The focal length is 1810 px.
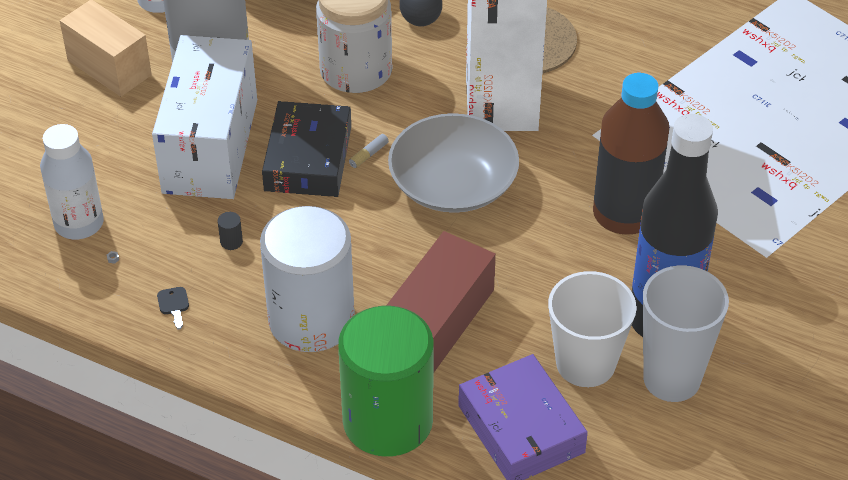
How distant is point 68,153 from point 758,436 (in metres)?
0.627

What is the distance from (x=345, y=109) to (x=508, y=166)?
164 millimetres

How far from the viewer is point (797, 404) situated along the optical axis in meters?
1.499

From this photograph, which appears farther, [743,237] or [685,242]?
[743,237]

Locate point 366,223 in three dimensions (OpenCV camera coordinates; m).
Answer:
(-0.052, -0.015, 1.631)

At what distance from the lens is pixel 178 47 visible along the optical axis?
1.668 m

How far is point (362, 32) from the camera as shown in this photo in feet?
5.498

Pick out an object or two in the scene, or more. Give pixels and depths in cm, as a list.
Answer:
- cup [592,316]: 152.0 cm
- key [173,303]: 156.5 cm

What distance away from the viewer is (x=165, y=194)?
1.654 meters

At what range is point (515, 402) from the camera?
1.462 m

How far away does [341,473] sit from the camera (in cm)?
251.9

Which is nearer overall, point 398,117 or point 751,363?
point 751,363

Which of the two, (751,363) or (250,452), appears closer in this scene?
(751,363)

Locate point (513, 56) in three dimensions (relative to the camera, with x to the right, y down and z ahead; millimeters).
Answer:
(81, -166, 1634)

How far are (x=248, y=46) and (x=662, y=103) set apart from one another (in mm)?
397

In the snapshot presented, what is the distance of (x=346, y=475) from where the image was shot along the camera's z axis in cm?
251.7

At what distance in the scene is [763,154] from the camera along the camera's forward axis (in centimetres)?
168.7

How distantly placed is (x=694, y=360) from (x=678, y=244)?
0.094m
